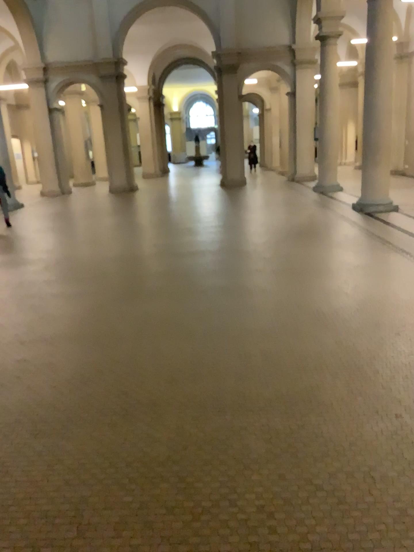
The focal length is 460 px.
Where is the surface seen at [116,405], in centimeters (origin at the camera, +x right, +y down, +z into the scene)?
(-55, 84, 286)

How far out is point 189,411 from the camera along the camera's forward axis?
2.75m

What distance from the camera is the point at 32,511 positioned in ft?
6.72

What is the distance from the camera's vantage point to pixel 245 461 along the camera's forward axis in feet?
7.47

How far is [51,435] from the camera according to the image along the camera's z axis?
2590mm

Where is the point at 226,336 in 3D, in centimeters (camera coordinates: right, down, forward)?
(17, 54, 380)

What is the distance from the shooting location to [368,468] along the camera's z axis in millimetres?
2197

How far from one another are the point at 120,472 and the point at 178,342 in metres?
1.54

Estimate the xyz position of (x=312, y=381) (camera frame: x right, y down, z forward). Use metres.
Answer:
(0.69, 0.73, 3.01)

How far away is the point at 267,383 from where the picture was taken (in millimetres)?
3021

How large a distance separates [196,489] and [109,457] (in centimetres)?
52

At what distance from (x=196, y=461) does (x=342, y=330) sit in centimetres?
195

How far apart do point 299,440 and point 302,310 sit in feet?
6.36

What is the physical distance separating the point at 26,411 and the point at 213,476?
133cm

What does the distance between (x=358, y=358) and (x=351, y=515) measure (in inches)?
58.9

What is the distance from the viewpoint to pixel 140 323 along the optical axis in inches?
164

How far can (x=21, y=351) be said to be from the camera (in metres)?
3.72

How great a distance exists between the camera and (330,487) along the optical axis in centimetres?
208
